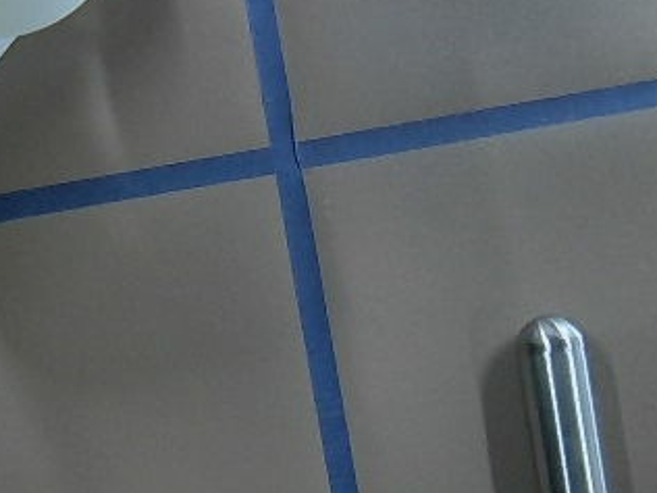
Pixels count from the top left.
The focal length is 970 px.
Would you say point column 277, row 483 lies more than 0.5m from where the camera is? Return a boolean.
False
Is point column 356, row 227 nearer than 0.68m to the camera or not? Return a boolean.
True
What's the camera's distance to point column 452, row 96 in m?
0.353
How far does point column 107, row 152 lie from the point of view of this shot in m?
0.341
